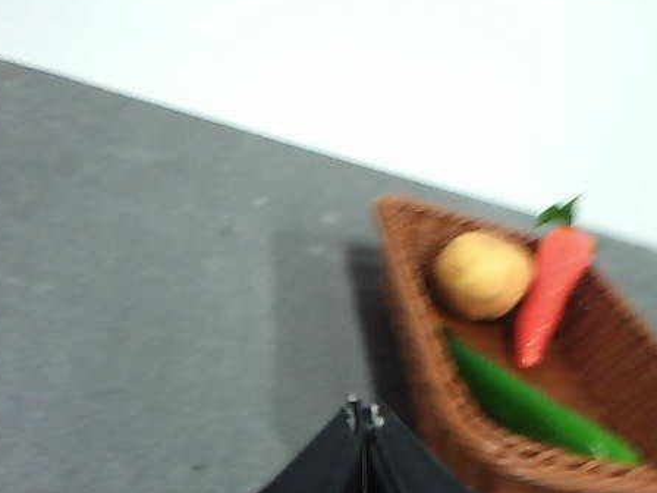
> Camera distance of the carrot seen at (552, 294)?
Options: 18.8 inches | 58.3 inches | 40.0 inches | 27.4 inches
18.8 inches
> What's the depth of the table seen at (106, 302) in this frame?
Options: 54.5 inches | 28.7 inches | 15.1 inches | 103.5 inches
15.1 inches
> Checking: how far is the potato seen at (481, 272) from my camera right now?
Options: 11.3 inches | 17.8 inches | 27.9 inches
17.8 inches
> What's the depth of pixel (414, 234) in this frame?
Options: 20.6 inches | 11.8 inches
20.6 inches
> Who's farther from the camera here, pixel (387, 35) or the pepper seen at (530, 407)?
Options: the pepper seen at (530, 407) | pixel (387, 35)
pixel (387, 35)
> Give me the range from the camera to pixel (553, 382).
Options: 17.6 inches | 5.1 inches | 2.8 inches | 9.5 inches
17.6 inches
